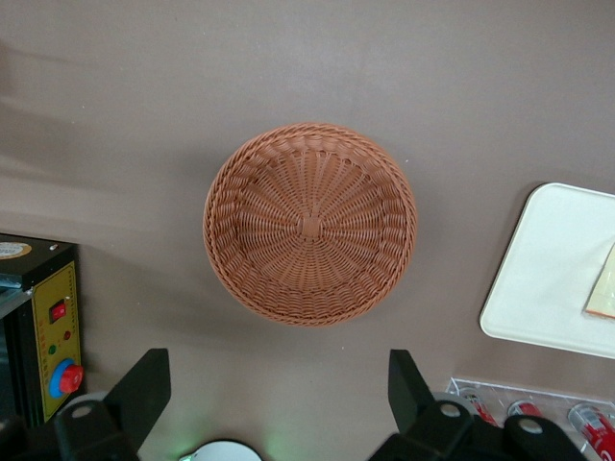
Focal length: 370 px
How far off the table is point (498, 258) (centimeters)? 0.0 cm
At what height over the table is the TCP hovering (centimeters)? 40.5 cm
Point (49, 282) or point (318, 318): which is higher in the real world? point (49, 282)
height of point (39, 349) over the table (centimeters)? 10.9 cm
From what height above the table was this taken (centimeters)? 54.2 cm
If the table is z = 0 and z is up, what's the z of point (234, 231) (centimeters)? 1.6 cm
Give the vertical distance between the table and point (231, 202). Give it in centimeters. 2.3 cm
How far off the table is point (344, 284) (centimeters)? 1.9 cm
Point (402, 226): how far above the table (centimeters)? 4.1 cm
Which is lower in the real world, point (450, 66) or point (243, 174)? point (450, 66)
